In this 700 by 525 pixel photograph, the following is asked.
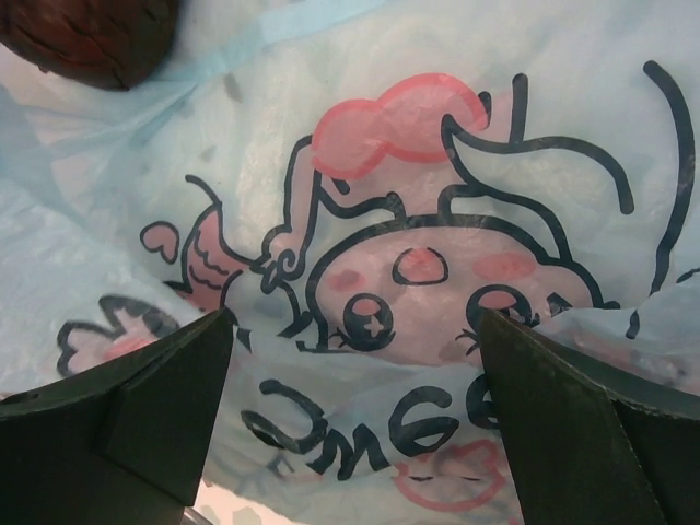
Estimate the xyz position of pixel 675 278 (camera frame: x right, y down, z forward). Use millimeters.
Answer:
(93, 3, 124)

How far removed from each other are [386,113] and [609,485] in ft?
0.42

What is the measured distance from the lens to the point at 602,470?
0.07 m

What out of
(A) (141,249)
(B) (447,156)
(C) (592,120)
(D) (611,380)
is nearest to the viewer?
(D) (611,380)

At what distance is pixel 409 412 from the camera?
0.537 feet

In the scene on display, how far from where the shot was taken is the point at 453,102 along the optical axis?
144mm

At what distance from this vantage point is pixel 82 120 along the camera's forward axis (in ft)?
0.75

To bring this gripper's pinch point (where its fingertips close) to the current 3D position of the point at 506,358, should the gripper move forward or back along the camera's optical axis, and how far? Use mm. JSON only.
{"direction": "back", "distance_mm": 27}

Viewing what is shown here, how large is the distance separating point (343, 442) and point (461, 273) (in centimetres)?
8.8

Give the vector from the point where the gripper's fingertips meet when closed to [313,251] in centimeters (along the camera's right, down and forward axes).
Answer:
(-1.7, -2.5, 2.8)

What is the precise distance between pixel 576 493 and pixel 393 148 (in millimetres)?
118

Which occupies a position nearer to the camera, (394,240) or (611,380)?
(611,380)

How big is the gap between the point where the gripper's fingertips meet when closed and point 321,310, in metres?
0.03

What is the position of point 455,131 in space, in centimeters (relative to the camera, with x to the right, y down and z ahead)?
(3.3, -4.6, 14.5)

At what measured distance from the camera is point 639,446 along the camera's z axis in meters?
0.07

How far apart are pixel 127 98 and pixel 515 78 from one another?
18.4 cm

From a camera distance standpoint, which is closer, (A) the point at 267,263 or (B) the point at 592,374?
(B) the point at 592,374

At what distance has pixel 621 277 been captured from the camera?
0.426ft

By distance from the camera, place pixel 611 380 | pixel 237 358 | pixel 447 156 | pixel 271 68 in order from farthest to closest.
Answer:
1. pixel 237 358
2. pixel 271 68
3. pixel 447 156
4. pixel 611 380

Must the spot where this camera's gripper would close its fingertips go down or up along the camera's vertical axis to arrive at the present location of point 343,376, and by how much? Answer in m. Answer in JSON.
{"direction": "down", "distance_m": 0.026}

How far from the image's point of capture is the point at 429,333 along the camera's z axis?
0.16m

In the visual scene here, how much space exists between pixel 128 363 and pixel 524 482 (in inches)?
3.97

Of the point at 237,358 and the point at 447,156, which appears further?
the point at 237,358

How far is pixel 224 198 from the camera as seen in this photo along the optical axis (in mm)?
193

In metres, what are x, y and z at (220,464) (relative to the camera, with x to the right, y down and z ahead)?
(-0.070, 0.099, 0.217)

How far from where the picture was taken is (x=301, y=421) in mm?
188

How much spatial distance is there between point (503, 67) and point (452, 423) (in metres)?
0.12
